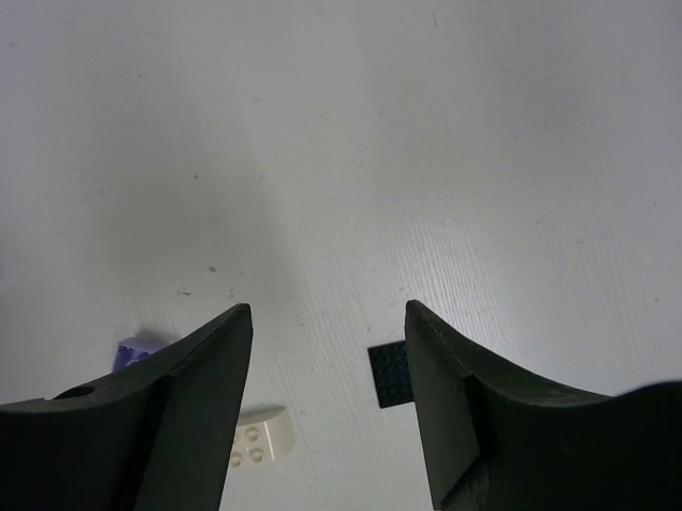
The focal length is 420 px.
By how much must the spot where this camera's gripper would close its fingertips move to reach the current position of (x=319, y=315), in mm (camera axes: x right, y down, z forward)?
(-13, 24, 172)

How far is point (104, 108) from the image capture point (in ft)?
1.018

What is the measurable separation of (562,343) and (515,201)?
0.387ft

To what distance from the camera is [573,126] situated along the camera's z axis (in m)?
0.324

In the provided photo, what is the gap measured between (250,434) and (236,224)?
15.5cm

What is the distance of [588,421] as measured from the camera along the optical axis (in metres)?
0.043

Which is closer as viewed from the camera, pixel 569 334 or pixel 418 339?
pixel 418 339

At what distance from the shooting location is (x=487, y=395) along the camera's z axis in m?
0.069

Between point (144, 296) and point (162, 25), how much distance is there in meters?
0.203

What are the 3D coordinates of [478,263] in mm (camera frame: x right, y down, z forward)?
(105, 4, 325)

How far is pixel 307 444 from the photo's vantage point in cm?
32.4

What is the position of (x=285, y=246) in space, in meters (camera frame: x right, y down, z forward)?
(-0.044, -0.009, 0.319)

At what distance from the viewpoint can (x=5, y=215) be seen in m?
0.310

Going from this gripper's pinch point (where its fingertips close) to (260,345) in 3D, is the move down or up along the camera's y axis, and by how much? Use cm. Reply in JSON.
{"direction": "down", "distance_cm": 4.7}

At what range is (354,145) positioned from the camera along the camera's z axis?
31.8 centimetres

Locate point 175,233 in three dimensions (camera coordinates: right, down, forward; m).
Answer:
(-0.126, -0.019, 0.315)

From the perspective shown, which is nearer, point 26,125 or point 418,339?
point 418,339

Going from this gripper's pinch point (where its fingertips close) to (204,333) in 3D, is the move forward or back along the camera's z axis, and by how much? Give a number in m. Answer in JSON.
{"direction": "back", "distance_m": 0.036}

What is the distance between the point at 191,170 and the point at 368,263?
0.150 metres

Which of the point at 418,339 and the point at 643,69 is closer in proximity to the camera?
the point at 418,339

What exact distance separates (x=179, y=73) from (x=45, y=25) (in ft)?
0.339

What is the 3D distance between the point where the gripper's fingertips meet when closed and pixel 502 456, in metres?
0.094

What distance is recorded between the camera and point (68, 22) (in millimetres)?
307

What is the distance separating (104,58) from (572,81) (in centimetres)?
35.5

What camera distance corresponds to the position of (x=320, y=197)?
0.319 metres
